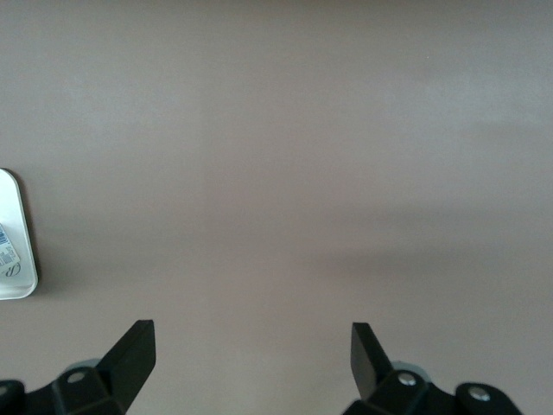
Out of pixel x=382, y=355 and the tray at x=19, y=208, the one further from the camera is the tray at x=19, y=208.
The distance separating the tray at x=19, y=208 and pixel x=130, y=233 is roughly 17.7 cm.
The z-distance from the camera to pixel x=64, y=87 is 50.8 cm.
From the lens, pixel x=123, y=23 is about 49.4 cm away.
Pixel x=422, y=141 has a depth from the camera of 54.6 cm.
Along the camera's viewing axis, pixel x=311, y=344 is 60.9 cm out.
